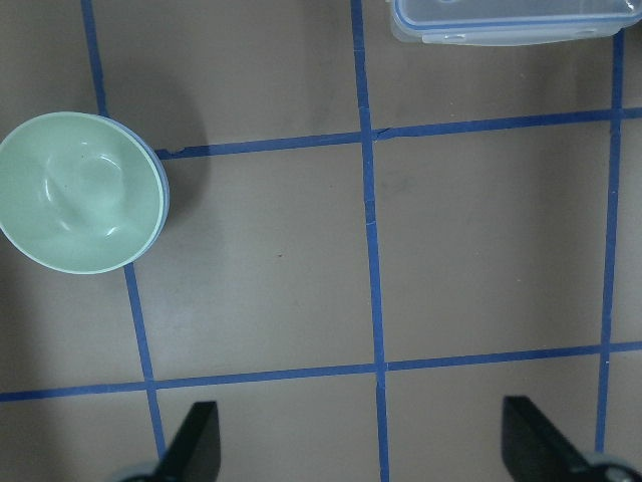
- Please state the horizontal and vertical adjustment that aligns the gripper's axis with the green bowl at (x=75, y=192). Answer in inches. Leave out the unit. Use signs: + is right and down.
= -9.7, -2.8
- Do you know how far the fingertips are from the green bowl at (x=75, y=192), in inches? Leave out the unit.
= 15.2
